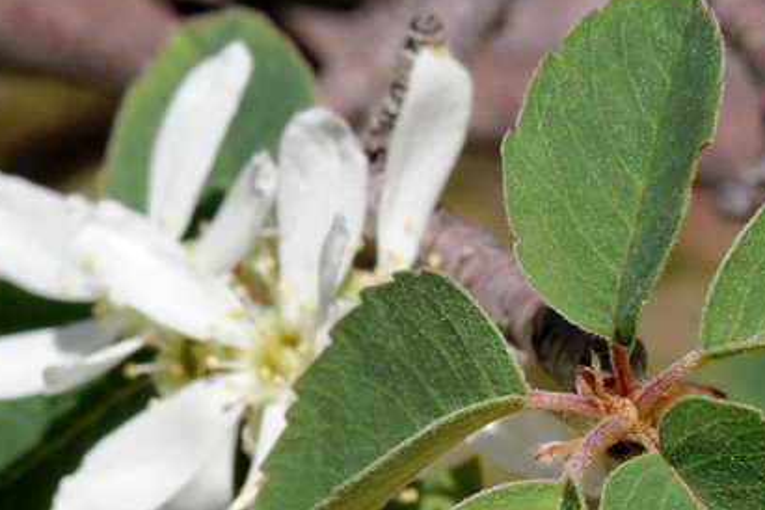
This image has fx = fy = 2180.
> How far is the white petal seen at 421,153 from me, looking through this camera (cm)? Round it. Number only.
12
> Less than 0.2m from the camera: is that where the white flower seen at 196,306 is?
Yep
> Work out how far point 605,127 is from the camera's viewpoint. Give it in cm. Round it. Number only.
11
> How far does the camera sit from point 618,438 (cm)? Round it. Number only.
11
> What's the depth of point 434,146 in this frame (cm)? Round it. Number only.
12
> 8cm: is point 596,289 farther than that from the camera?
Yep
